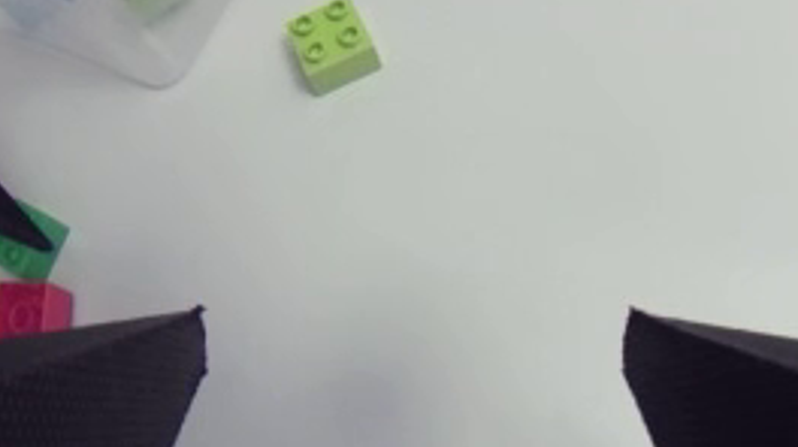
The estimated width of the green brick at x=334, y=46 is 32 mm.
